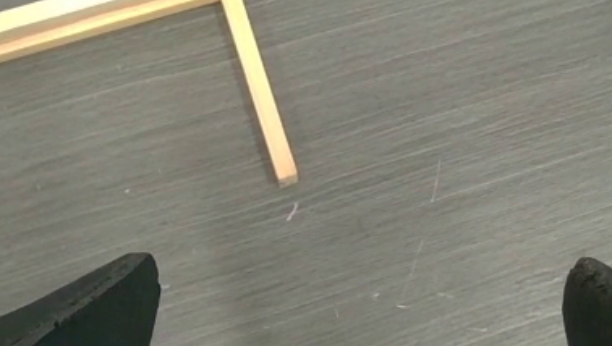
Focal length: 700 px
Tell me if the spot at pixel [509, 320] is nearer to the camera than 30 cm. No.
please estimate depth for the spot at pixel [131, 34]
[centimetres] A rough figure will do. 47 cm.
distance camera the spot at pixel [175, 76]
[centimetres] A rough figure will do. 46 cm.
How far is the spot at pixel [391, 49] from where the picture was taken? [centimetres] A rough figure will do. 46 cm.
